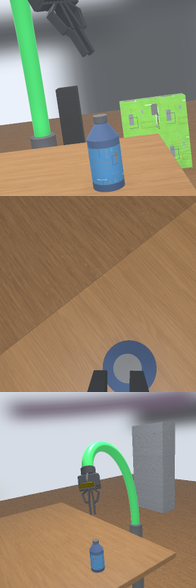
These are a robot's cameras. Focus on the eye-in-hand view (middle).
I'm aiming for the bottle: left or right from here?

Right

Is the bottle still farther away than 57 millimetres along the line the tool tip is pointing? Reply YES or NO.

YES

